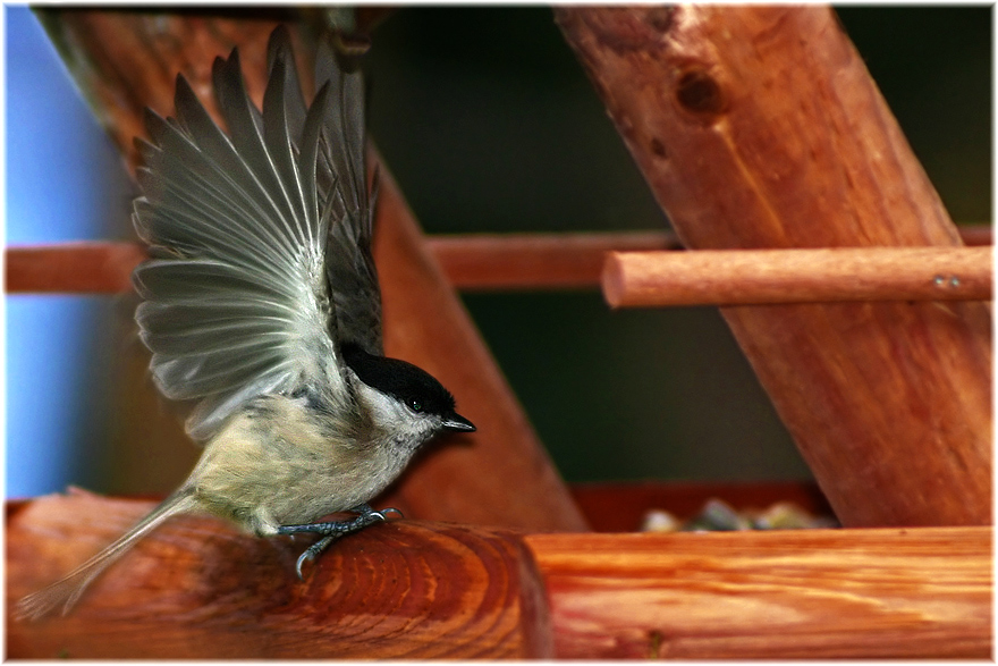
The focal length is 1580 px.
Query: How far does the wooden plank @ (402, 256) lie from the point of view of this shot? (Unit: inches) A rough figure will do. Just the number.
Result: 16
